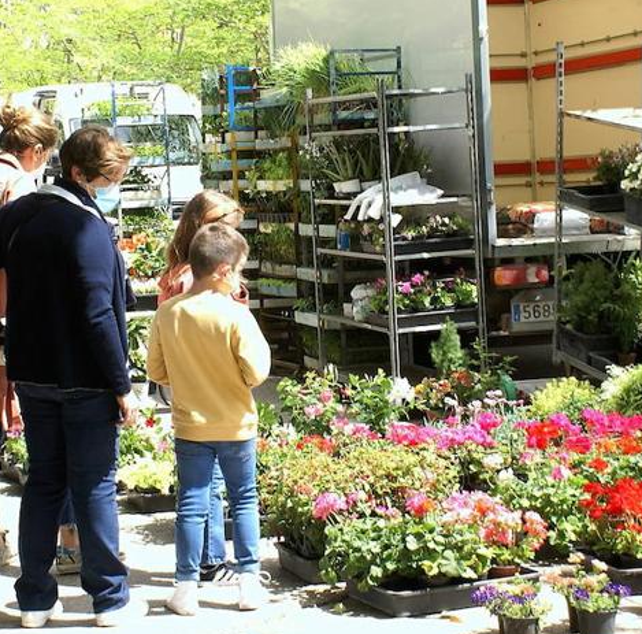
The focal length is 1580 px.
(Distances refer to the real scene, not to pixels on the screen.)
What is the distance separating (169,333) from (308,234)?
21.0ft

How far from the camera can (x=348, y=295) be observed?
1316cm

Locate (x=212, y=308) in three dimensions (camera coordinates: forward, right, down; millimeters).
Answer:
(6437, -441, -34)

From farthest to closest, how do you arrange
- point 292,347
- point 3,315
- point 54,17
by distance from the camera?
point 54,17, point 292,347, point 3,315

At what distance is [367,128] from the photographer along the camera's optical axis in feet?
39.8

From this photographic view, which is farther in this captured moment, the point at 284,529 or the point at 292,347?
the point at 292,347

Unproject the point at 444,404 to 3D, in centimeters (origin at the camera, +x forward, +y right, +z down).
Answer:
(981, 76, 54)

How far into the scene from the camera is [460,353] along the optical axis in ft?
34.4

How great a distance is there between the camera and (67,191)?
6.37 m

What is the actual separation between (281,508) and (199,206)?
4.75 feet

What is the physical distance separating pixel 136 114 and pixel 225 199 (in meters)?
18.9

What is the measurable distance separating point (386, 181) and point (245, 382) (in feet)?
16.1

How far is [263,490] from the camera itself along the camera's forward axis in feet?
25.3

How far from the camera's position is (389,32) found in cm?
1287

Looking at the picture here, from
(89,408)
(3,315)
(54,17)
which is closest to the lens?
(89,408)

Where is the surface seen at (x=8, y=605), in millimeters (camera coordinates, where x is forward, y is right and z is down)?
(6747, -1329, 1230)

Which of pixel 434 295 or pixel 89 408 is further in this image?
pixel 434 295

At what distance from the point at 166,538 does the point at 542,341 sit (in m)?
5.19

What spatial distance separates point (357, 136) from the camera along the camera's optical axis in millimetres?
12464

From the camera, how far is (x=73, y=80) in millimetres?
39664

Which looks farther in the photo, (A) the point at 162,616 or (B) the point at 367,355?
(B) the point at 367,355

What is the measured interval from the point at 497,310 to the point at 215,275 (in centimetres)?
555

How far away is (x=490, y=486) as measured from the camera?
7465 mm
